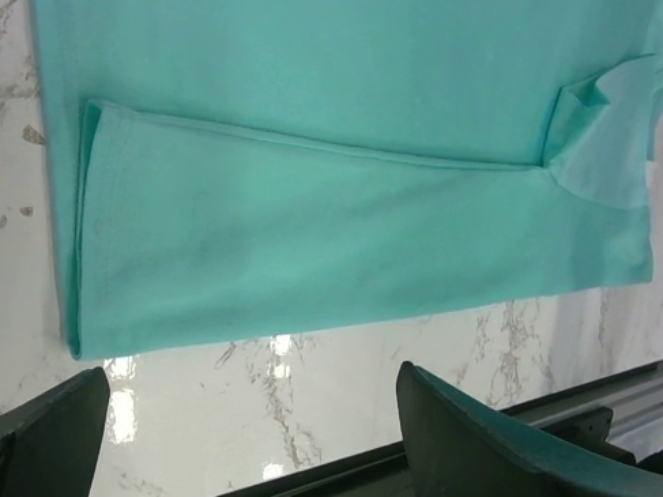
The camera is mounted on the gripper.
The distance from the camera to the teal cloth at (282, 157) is 30.9 centimetres.
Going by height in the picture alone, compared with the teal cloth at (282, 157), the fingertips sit lower.
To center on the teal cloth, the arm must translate right.
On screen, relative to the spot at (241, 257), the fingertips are lower.
